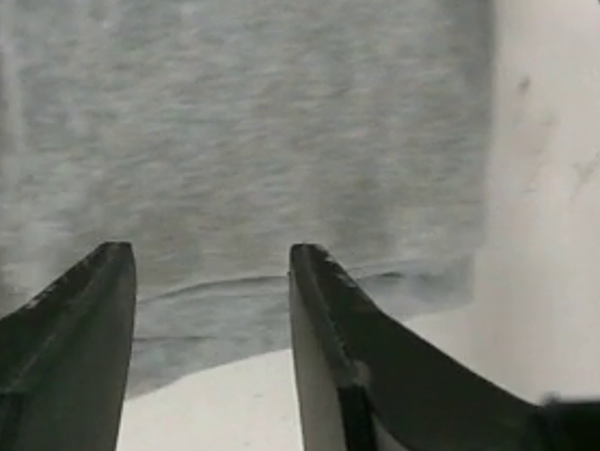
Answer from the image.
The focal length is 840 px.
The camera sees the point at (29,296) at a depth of 17 cm.
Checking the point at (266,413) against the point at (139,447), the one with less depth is the point at (139,447).
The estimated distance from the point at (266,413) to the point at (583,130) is 27 cm.
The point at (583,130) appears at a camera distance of 44 cm.
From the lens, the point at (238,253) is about 22 cm away.
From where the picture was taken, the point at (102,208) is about 19 cm away.
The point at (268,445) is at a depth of 26 cm.
